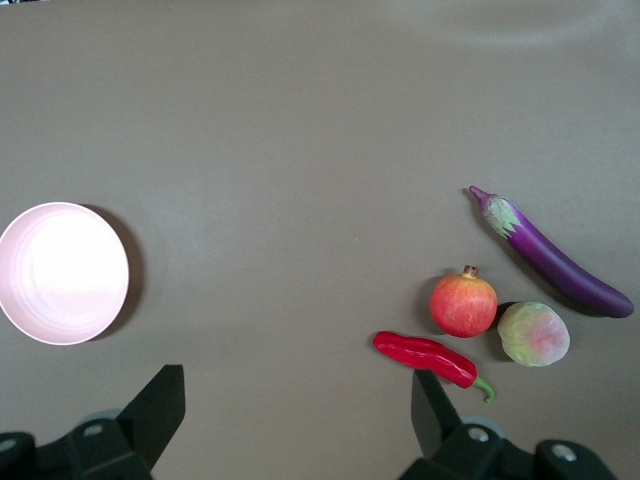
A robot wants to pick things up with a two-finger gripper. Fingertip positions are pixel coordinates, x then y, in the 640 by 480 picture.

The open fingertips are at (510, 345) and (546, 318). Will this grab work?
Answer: No

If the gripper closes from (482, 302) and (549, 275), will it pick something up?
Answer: No

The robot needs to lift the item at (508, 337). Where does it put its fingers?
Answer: [[510, 364], [548, 301]]

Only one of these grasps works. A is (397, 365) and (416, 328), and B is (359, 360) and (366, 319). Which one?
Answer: A

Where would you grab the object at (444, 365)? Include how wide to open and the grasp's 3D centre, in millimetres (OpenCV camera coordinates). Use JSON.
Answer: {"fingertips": [[407, 369], [414, 327]], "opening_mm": 57, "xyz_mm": [116, 138, 513]}

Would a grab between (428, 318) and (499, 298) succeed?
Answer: Yes

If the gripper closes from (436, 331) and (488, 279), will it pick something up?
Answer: Yes

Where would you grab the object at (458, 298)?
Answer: [[430, 323], [493, 284]]

